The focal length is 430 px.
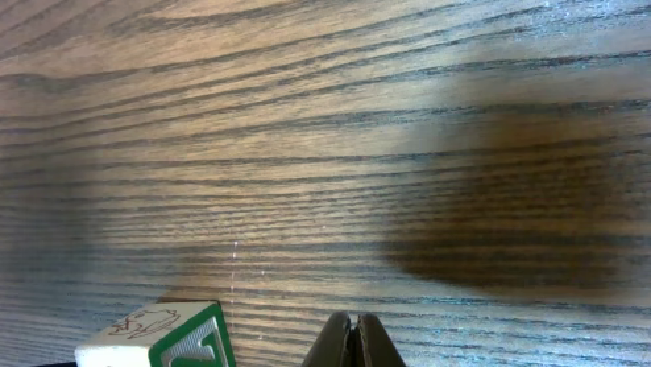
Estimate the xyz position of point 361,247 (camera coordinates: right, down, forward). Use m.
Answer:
(0.010, 0.017, 0.117)

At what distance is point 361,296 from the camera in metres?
0.119

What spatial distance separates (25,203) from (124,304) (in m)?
0.060

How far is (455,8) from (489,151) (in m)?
0.034

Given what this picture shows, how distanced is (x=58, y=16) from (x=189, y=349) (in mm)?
119

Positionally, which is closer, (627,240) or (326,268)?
(627,240)

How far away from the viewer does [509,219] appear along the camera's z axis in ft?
0.324

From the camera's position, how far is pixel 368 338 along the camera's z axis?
0.078 metres

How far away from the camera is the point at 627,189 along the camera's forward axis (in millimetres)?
87

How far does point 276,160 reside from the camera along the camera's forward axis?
0.404ft

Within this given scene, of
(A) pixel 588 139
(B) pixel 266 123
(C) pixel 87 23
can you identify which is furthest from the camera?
(C) pixel 87 23

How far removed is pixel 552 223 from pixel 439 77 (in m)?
0.043

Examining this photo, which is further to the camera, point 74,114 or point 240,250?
point 74,114

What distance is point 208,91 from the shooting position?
0.129 metres

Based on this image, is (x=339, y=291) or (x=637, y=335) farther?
(x=339, y=291)

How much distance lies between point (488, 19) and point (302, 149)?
0.187 feet

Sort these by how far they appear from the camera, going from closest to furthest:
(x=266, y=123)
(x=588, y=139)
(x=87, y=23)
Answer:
(x=588, y=139), (x=266, y=123), (x=87, y=23)

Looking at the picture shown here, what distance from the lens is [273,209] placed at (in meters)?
0.127

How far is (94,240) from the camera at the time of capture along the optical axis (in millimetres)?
163

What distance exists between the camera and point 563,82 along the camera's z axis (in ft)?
0.291

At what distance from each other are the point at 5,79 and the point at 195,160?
0.092 m

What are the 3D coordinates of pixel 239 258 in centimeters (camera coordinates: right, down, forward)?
(-2.7, 2.3, 13.5)

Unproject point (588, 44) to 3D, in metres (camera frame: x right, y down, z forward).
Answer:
(0.055, -0.029, 0.086)
